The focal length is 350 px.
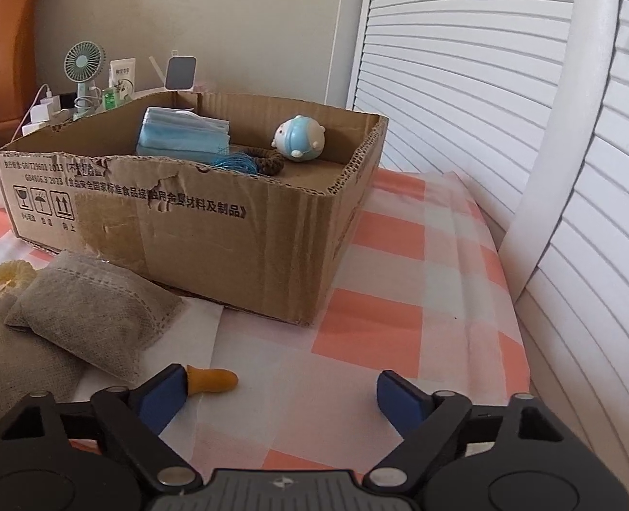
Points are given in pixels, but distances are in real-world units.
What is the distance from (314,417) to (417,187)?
0.291 metres

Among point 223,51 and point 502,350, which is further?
point 223,51

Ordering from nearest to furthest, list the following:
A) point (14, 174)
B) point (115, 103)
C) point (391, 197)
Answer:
point (14, 174) < point (391, 197) < point (115, 103)

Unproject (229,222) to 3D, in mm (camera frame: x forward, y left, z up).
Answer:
(157, 38, 15)

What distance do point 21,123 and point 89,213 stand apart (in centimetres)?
76.0

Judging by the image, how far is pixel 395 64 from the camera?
2.099ft

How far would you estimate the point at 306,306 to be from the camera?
0.172 metres

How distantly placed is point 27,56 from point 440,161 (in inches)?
37.68

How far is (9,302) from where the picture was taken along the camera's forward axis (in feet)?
0.444

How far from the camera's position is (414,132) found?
0.579m

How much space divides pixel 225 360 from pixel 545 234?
26.4 cm

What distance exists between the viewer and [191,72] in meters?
0.651

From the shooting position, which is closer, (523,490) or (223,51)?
(523,490)

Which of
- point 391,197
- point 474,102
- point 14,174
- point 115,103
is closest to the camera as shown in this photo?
point 14,174

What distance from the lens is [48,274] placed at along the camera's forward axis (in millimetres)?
152

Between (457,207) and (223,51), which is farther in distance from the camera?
(223,51)

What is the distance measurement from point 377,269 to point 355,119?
0.188 m

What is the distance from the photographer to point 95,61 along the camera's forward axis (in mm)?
618

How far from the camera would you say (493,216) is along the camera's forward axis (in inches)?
15.03

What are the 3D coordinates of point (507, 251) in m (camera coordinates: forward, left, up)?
(0.303, -0.181, 0.007)

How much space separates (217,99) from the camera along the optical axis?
0.373 m

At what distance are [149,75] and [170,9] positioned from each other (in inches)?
7.74

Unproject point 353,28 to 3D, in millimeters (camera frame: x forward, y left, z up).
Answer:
(823, -117, 612)
